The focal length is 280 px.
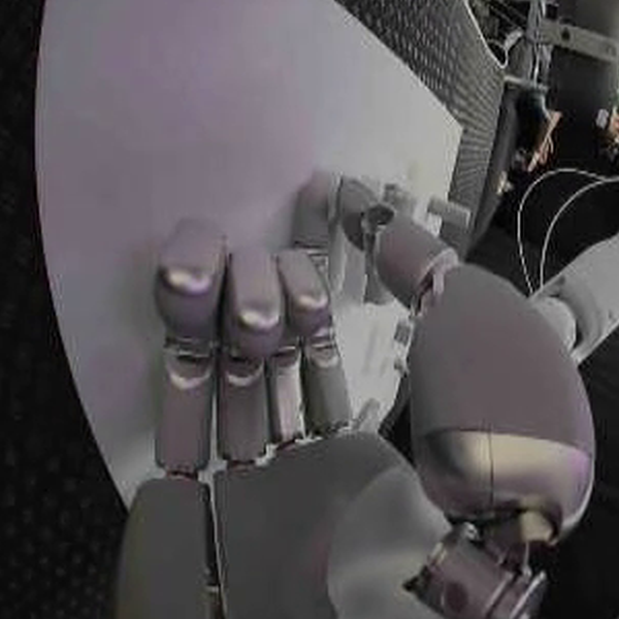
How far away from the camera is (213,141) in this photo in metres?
0.09

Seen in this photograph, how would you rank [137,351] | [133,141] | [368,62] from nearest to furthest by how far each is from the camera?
[133,141] → [137,351] → [368,62]

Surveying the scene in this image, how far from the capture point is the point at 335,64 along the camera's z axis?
11.1 centimetres

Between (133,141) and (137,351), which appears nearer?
(133,141)

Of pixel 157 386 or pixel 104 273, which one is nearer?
pixel 104 273

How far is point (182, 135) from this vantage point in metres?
0.08

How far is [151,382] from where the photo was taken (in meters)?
0.10

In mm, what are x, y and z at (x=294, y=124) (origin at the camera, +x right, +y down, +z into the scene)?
(-8, -63, 109)

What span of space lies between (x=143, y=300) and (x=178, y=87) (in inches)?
2.22

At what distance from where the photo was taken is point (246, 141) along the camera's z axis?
0.10 metres

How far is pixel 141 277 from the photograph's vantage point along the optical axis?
85 millimetres

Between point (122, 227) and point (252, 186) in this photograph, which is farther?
point (252, 186)

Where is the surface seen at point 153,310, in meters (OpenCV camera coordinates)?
(-0.056, 0.001, 0.093)

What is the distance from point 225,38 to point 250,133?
1.18 inches

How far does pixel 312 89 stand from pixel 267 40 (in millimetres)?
30

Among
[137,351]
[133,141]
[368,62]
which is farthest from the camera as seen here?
[368,62]

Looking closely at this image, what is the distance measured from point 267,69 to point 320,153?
0.04 m

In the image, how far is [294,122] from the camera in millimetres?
108

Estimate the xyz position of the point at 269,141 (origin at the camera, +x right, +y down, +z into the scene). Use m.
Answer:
(-0.017, -0.053, 0.103)

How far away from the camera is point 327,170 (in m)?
0.13

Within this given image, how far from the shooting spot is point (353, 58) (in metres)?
0.12

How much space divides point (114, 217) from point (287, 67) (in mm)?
78

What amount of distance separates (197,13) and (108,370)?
98 millimetres
